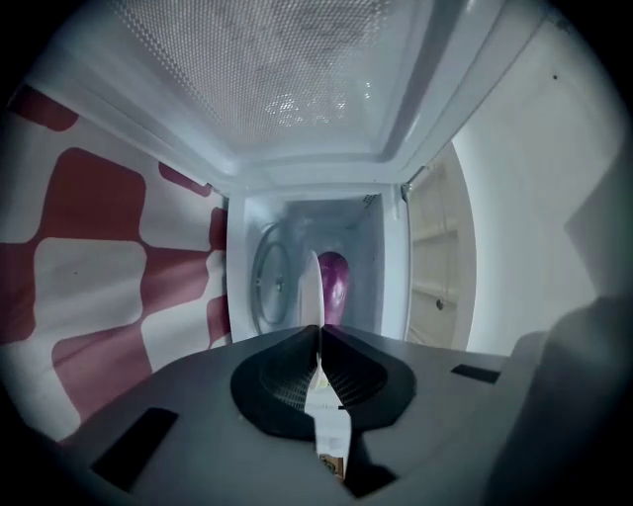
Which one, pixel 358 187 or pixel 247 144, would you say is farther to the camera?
pixel 358 187

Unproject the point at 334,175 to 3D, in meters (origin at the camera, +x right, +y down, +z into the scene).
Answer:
(0.020, -0.082, 0.150)

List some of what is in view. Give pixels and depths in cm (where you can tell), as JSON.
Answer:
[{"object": "white plate", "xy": [311, 288]}, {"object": "microwave door", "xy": [296, 89]}, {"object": "glass turntable", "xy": [273, 288]}, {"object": "purple eggplant", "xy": [334, 281], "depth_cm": 14.1}]

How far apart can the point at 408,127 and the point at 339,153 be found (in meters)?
0.063

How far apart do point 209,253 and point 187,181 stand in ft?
0.314

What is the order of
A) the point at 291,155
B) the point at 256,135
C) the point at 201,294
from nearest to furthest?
the point at 256,135 → the point at 291,155 → the point at 201,294

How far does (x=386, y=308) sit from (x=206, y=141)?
0.258 meters

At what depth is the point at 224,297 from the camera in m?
0.199

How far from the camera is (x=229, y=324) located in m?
0.205

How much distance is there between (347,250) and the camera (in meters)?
0.409

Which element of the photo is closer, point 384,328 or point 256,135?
point 256,135

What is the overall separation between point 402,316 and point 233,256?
23.3 centimetres

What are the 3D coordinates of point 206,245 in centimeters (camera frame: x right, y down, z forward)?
(-14.6, -0.7, 17.2)

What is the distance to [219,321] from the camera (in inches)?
7.23

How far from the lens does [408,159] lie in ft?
0.363

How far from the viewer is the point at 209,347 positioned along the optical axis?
0.156 m

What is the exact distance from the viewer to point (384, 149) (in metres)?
0.109

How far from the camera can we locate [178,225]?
0.129 metres
